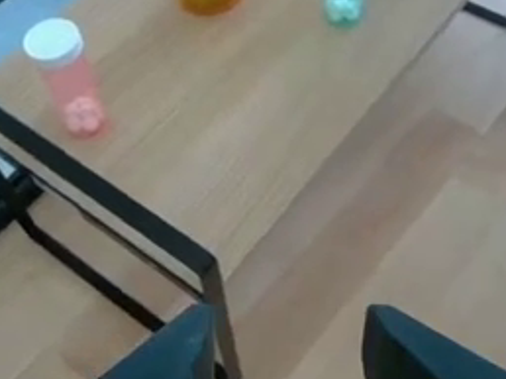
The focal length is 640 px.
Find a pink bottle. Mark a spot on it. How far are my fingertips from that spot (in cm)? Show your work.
Where the fingertips would meet: at (285, 345), depth ≈ 11.0 cm
Pink bottle: at (61, 71), depth ≈ 29.6 cm
Ahead = object depth − fingertip depth = 29.6 − 11.0 = 18.6 cm
Right of the fingertips ≈ -8.7 cm
Down from the fingertips ≈ -9.5 cm
Distance = √(ahead² + right² + down²) = √(18.6² + (-8.7)² + (-9.5)²) = 22.6 cm
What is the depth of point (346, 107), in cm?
34.2
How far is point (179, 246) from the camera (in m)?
0.264
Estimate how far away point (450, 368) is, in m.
0.080
